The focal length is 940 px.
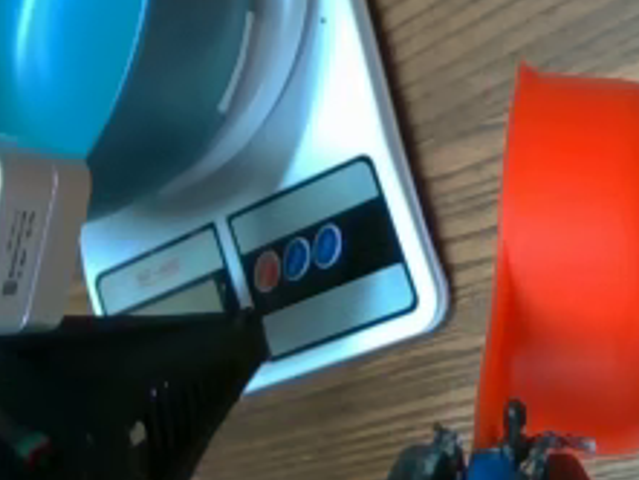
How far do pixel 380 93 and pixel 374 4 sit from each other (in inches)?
1.78

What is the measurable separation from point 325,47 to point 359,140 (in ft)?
0.120

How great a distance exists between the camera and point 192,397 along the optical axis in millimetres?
304

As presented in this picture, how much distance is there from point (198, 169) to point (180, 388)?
0.083 m

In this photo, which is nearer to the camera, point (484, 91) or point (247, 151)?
point (484, 91)

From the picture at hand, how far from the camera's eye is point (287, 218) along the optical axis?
34.4 centimetres

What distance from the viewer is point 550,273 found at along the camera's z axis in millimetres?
125

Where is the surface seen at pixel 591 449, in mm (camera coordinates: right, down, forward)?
(40, 31, 135)

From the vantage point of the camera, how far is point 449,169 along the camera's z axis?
0.327m

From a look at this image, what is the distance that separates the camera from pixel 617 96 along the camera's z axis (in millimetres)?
137

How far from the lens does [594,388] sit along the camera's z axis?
0.128 meters

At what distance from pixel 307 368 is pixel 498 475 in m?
0.264

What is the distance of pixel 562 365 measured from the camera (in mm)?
127

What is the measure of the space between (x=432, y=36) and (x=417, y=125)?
0.033 m

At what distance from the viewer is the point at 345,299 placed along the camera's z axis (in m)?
0.332

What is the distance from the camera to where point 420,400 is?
332mm

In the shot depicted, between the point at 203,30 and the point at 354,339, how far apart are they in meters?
0.115

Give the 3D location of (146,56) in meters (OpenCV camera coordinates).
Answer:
(-0.047, -0.052, 0.274)

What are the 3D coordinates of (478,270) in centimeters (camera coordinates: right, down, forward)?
(5.4, 1.0, 31.8)
